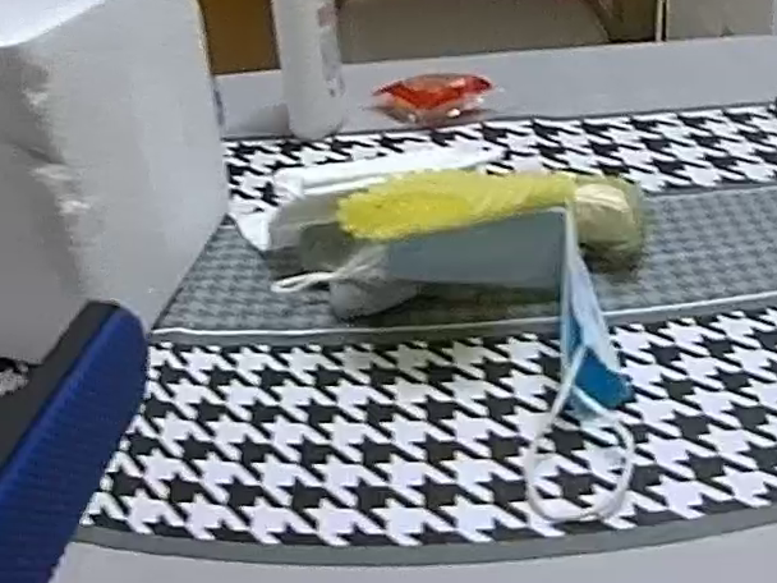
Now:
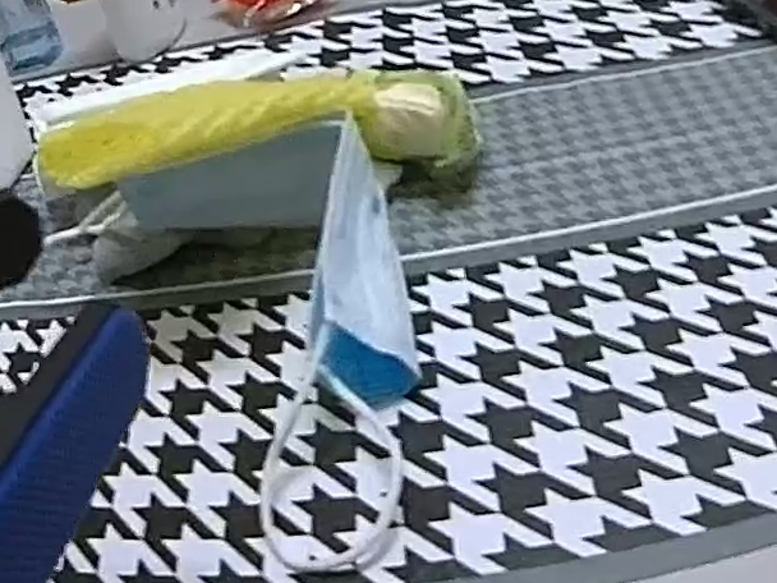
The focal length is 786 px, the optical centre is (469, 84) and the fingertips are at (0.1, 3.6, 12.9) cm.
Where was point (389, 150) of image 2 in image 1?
[580, 235]
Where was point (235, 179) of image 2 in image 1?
[472, 247]
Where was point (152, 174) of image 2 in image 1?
[427, 236]
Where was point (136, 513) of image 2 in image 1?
[413, 489]
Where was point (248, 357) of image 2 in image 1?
[483, 379]
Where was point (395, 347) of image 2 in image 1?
[619, 374]
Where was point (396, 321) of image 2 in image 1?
[611, 357]
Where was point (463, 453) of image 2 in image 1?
[663, 444]
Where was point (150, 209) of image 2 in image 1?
[401, 264]
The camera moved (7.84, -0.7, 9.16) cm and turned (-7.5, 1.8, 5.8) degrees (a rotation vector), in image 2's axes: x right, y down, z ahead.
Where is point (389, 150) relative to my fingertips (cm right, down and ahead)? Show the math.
Match in image 1: (580, 235)
Lens distortion: small
With the camera's turn undone = (580, 235) rotated by (7.5, -1.8, -5.8) degrees = (563, 120)
Disparity in x = 563 - 389 = 174 px
Pixels from centre = 563 - 469 = 94 px
Depth = (focal length * move right - pixels from centre * move ahead) / disparity = (786 * 7.84 - 94 * 9.16) / 174 = (6162.24 - 861.04) / 174 = 5301.2 / 174 = 30.5 cm
Right of the camera = (x - centre x) * depth / focal length = (389 - 469) * 30.5 / 786 = -3.1 cm
Down from the camera = (y - centre y) * depth / focal length = (150 - 84) * 30.5 / 786 = 2.6 cm
Offset = (right, down, depth) - fingertips = (-3.1, 2.6, 30.5) - (0.1, 3.6, 12.9) = (-3.2, -1.0, 17.6) cm
Between the fingers? no
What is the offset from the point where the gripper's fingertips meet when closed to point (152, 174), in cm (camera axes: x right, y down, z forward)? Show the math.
Match in image 1: (427, 236)
Lens distortion: too large to triangulate
Depth: about 24.8 cm
Right of the camera: about -10.7 cm
Down from the camera: about 3.0 cm
Offset = (right, down, depth) - fingertips = (-10.7, 3.0, 24.8) - (0.1, 3.6, 12.9) = (-10.8, -0.6, 11.9) cm
Between the fingers? no
